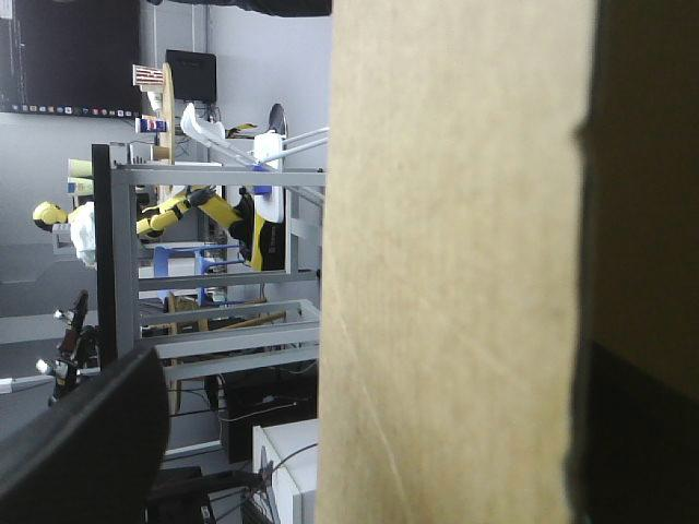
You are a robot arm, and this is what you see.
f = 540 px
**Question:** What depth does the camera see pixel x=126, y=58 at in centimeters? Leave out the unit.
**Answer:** 496.2

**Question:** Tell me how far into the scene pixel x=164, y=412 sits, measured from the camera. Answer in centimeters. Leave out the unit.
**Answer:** 11.8

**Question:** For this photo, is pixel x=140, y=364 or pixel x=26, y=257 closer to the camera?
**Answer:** pixel x=140, y=364

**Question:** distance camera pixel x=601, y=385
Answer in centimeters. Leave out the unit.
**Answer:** 9.4

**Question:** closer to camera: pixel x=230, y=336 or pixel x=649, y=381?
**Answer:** pixel x=649, y=381

